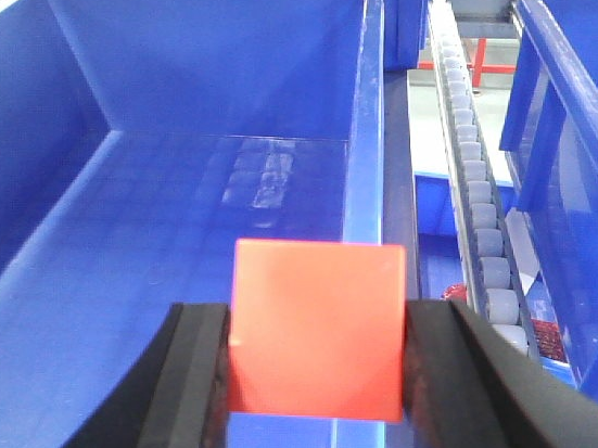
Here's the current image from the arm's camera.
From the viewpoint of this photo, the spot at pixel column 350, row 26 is 20.2 inches away.
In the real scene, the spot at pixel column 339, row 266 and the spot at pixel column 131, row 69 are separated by 21.2 inches, point to point.
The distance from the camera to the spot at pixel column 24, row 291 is 17.8 inches.
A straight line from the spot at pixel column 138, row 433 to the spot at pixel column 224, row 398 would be 1.0 inches long.
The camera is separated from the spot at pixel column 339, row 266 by 4.0 inches.
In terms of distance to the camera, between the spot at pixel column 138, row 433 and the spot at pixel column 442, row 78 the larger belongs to the spot at pixel column 442, row 78.
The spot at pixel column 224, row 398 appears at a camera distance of 3.9 inches.
